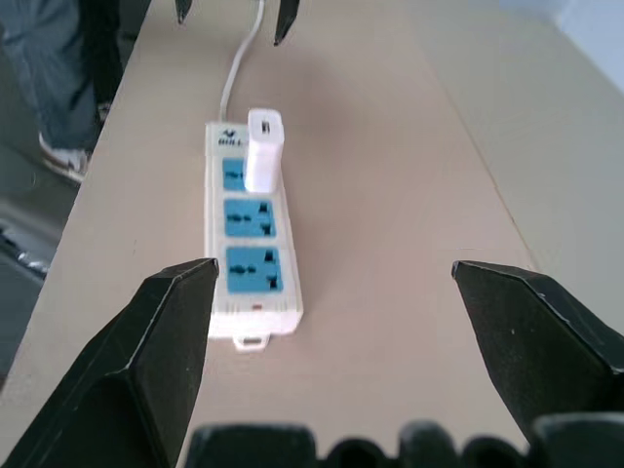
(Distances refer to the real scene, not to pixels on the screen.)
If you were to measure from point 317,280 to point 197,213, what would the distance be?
0.359ft

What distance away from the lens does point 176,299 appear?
7.4 cm

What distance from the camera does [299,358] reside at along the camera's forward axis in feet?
0.832

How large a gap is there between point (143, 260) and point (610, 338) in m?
0.263

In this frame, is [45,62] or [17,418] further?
[45,62]

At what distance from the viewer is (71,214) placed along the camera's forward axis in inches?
10.85

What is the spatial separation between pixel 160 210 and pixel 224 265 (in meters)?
0.098

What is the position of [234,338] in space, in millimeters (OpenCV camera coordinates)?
(-46, 68, 246)

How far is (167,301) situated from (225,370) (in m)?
0.183

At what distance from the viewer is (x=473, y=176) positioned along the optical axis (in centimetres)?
42.6

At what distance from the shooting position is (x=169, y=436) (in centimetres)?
6.6

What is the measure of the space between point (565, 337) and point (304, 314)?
0.220 meters

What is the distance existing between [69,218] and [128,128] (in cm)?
11.4

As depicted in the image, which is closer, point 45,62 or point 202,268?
point 202,268

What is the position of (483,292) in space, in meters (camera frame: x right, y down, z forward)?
(0.041, 0.014, 0.088)

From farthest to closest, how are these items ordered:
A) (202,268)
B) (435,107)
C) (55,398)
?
(435,107) → (202,268) → (55,398)

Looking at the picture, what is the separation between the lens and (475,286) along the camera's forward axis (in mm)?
93

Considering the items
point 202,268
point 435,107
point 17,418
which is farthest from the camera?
point 435,107

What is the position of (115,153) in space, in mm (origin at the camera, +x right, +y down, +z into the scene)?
(-163, -68, 325)

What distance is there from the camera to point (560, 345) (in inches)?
2.54

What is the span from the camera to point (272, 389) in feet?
0.776

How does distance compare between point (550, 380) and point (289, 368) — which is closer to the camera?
point (550, 380)

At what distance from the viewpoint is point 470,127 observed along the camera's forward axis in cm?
47.9
